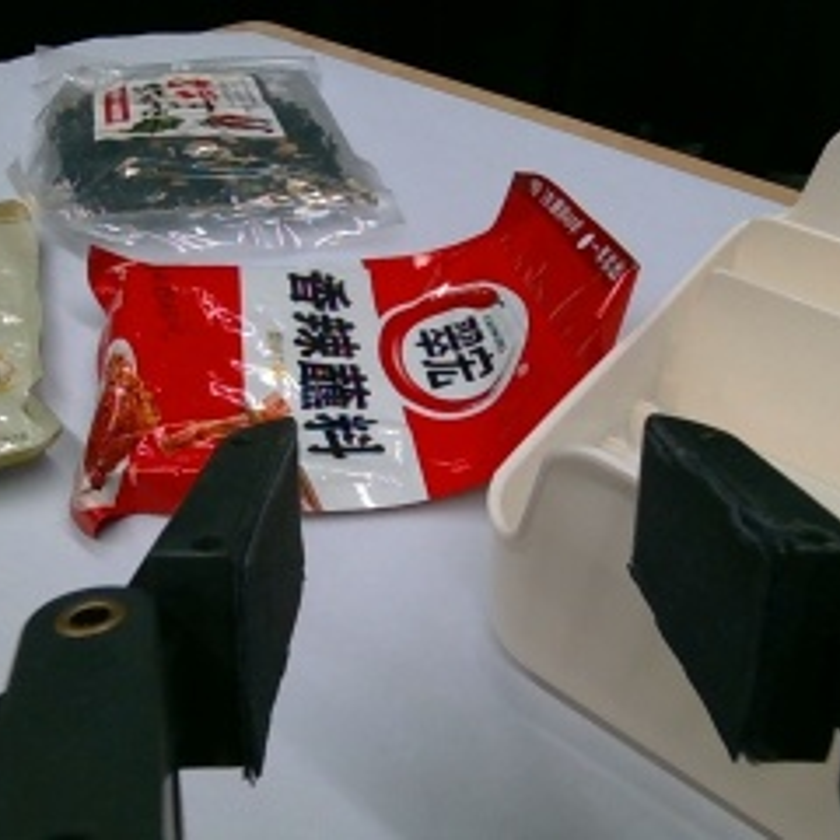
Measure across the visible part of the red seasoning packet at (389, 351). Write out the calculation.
Physical size ≈ 17.6 cm
Edges: (99, 404), (626, 309)
Apparent size = √((626 − 99)² + (404 − 309)²) = 535 px
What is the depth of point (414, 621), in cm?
22.3
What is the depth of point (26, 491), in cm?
25.3
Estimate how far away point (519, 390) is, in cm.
26.9
